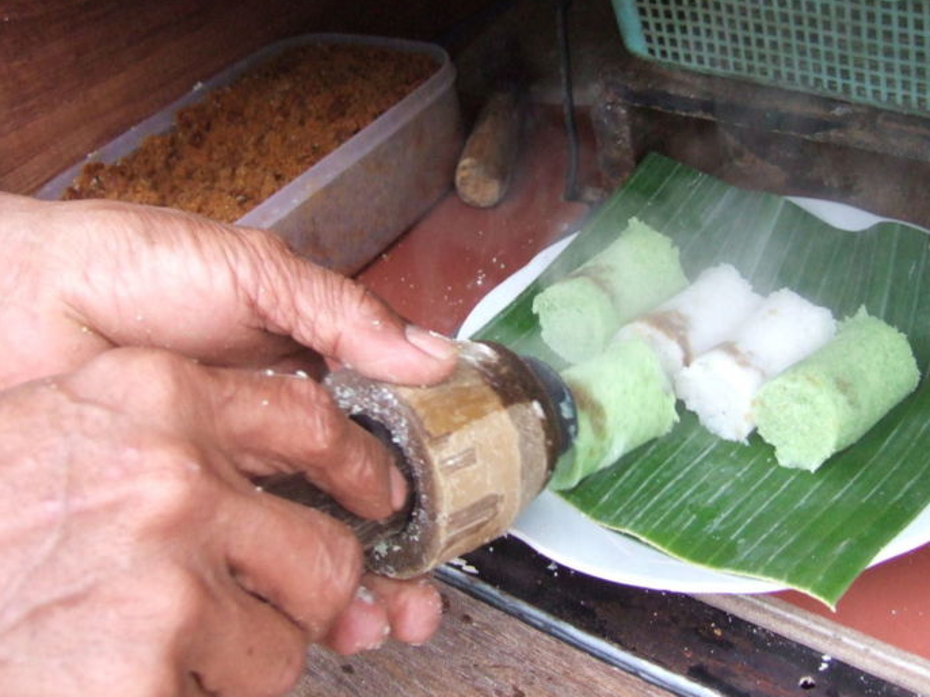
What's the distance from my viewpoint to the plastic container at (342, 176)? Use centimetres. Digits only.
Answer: 75.3
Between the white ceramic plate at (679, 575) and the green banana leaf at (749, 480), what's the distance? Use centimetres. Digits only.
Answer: 5.8
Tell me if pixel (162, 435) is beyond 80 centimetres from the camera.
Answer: no
